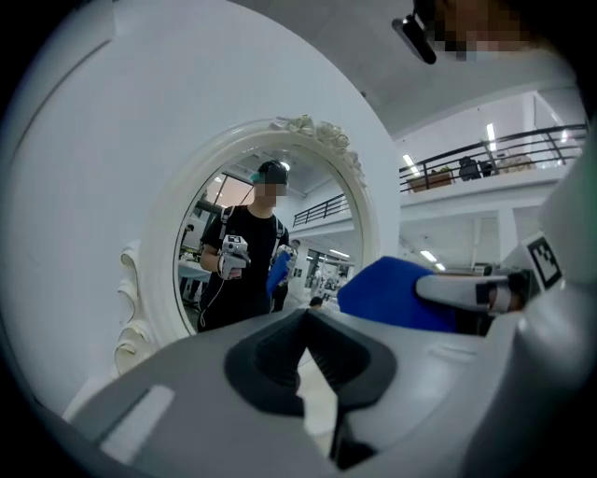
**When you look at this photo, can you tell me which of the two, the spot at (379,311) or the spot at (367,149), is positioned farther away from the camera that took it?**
the spot at (367,149)

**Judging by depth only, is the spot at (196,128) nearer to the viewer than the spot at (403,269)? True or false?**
false

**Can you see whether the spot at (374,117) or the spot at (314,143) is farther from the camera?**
the spot at (374,117)

